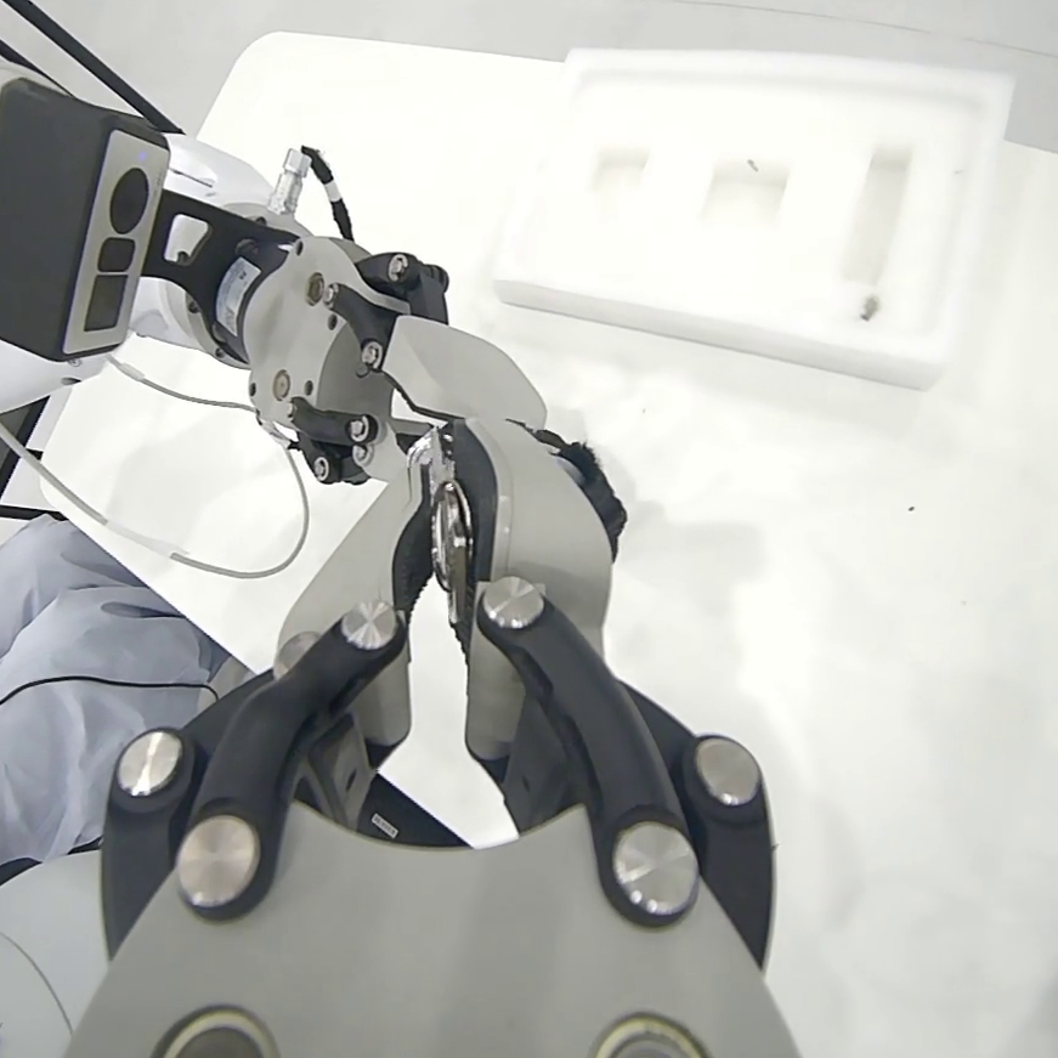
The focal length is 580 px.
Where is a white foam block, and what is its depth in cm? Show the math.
Location: (798, 208)
Endpoints: (546, 146), (979, 235)
Span in the image = sqrt((979 - 546)**2 + (235 - 146)**2) = 442 px
Actual span ~ 29.8 cm
Distance = focal length * actual span / span in the image = 580 * 29.8 / 442 = 39.1 cm
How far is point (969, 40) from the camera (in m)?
0.901
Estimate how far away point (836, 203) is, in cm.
37.4
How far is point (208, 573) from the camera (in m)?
0.539
